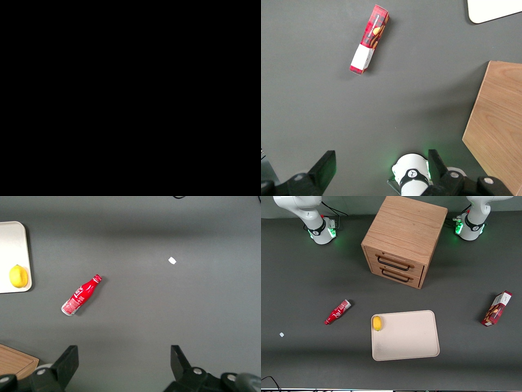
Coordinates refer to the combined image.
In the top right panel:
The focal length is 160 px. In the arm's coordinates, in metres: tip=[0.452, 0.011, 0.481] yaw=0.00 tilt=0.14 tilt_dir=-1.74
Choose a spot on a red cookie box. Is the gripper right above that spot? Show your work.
Red cookie box: at (369, 39)
Spot straight below the gripper: (391, 77)
Error right in the picture ≈ -0.062 m
Error up in the picture ≈ 0.131 m
Picture right, in the arm's axes = (cos(yaw), sin(yaw)) = (cos(0.00), sin(0.00)) = (1.000, 0.000)
Picture up, in the arm's axes = (-sin(yaw), cos(yaw)) = (0.000, 1.000)
Move = error right × picture right + error up × picture up = -0.062 × (1.000, 0.000) + 0.131 × (0.000, 1.000) = (-0.062, 0.131) m
Target = tip + move = (0.452, 0.011) + (-0.062, 0.131) = (0.390, 0.142) m
Distance to move = √((-0.062)² + 0.131²) = 0.145 m
Lined up (within 0.02 m)? 0.145 ≥ 0.02, so no
